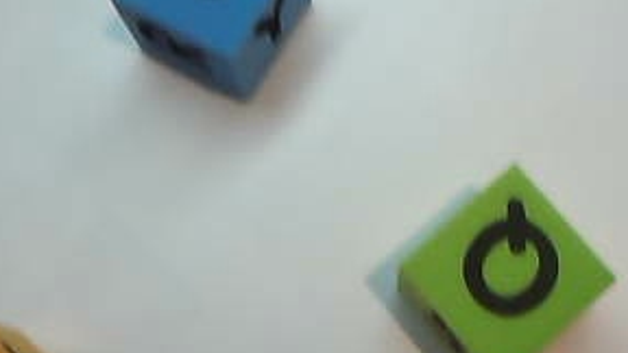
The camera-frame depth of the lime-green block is 318mm.
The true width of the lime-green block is 53mm.
